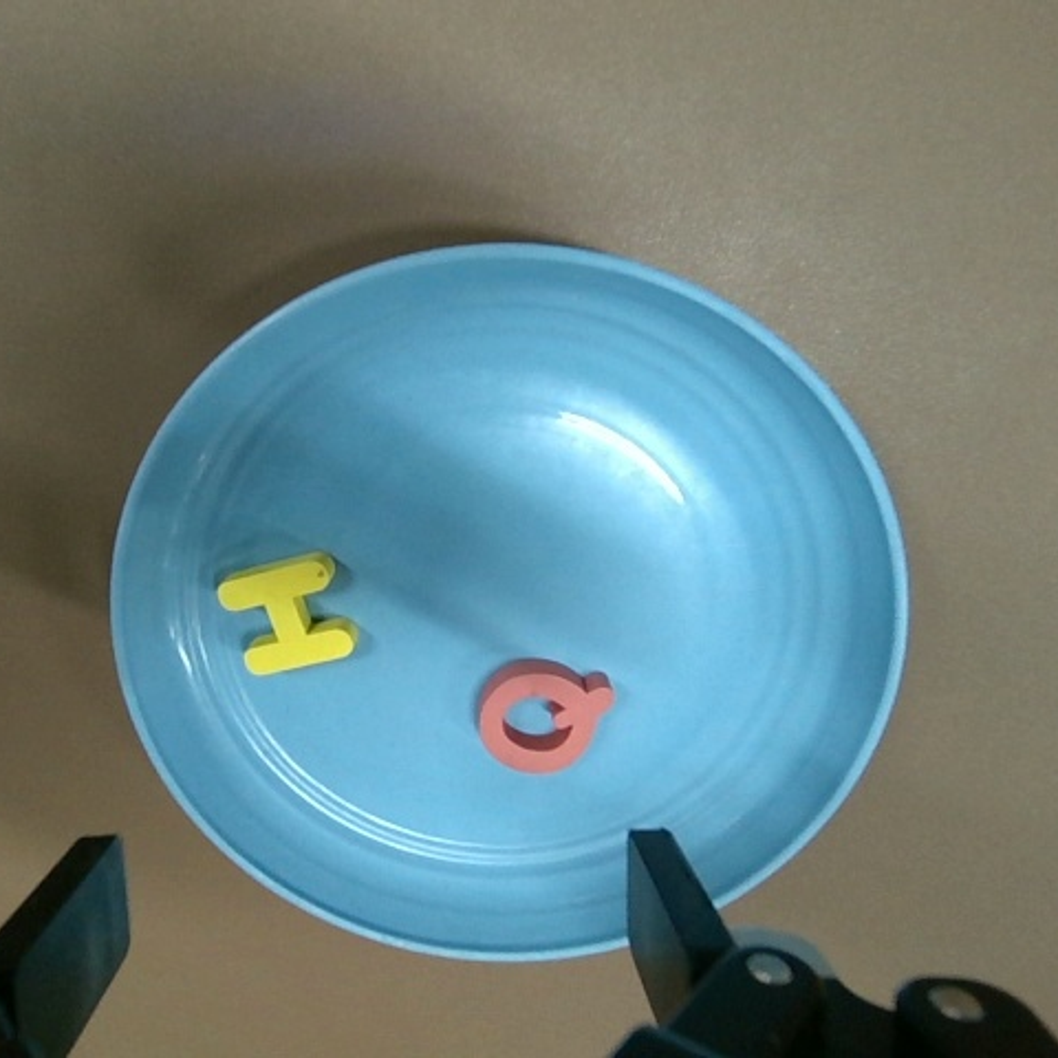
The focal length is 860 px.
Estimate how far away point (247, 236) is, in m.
0.21
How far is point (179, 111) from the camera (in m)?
0.20
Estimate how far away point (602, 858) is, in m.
0.25
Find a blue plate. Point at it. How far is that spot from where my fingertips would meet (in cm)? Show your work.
Where the fingertips would meet: pixel (378, 843), depth ≈ 16.4 cm
Blue plate: pixel (715, 441), depth ≈ 21.1 cm
Ahead = object depth - fingertip depth = 21.1 - 16.4 = 4.7 cm
Right of the fingertips ≈ 8.0 cm
Down from the fingertips ≈ -8.2 cm
Total distance = sqrt(ahead^2 + right^2 + down^2) = sqrt(4.7^2 + 8.0^2 + (-8.2)^2) = 12.4 cm
